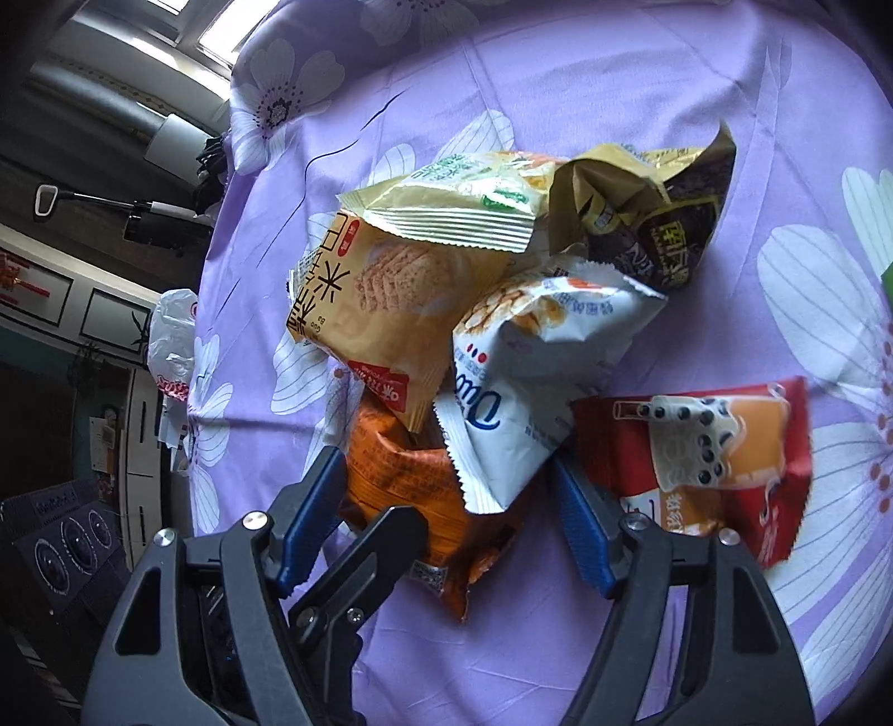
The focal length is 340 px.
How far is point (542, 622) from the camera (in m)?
0.100
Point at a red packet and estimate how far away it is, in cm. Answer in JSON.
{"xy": [705, 459], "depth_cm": 6.9}
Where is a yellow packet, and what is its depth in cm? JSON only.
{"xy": [379, 298], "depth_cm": 12.0}
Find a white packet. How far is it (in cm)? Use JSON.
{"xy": [547, 336], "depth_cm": 8.2}
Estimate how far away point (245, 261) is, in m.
0.308
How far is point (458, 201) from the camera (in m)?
0.108
